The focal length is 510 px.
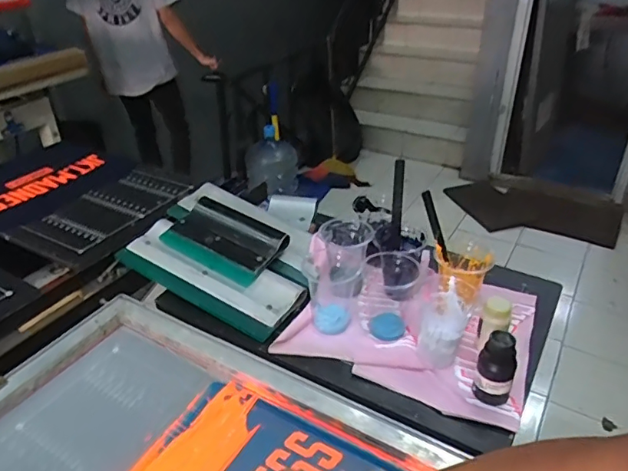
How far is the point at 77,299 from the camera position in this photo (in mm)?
870

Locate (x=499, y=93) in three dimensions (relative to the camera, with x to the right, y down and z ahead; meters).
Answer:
(0.931, -0.715, 2.556)

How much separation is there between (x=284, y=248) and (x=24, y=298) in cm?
45.2

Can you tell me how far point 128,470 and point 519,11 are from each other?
6.987 ft

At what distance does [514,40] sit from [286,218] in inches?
70.18

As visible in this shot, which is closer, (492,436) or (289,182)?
(492,436)

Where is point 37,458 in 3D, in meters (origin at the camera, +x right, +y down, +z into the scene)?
(-0.332, 0.268, 0.611)

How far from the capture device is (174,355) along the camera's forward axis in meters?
0.757

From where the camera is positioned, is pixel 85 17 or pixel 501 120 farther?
pixel 501 120

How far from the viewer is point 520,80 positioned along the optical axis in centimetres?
246.4

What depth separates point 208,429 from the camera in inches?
25.70

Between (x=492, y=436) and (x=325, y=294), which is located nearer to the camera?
(x=492, y=436)

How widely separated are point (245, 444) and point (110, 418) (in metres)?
0.183

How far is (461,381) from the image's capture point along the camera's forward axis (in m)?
0.714

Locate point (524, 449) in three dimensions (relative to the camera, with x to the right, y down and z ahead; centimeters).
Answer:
(15.8, 16.1, 38.1)

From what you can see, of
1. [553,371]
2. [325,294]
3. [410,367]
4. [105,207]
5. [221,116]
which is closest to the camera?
[410,367]

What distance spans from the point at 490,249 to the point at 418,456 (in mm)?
2118

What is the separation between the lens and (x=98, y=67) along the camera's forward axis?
2.265 m

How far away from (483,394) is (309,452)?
24.2 cm

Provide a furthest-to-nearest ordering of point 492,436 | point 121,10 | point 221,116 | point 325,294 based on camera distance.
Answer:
point 221,116
point 121,10
point 325,294
point 492,436

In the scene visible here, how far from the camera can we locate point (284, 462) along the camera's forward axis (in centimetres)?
61.5

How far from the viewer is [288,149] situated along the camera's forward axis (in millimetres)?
2419

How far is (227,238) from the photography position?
0.899 meters
